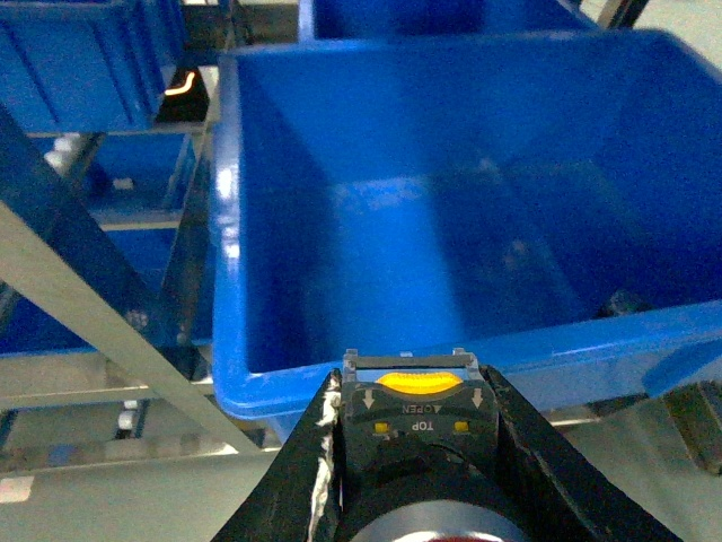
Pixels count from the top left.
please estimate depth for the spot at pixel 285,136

roughly 49.0 cm

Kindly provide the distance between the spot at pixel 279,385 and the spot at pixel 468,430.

roughly 15.2 cm

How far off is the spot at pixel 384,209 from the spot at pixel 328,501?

roughly 48.5 cm

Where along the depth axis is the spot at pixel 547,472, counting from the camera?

roughly 6.7 cm

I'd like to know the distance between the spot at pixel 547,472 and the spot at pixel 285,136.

roughly 47.6 cm

